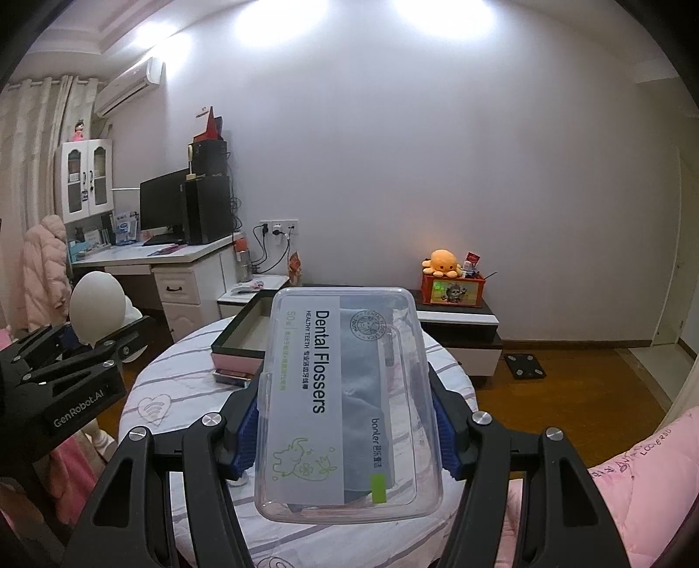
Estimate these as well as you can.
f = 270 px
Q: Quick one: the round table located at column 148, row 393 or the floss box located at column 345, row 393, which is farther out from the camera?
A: the round table
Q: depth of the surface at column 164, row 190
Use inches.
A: 53.7 inches
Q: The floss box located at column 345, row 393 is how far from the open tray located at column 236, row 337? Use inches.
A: 16.8 inches
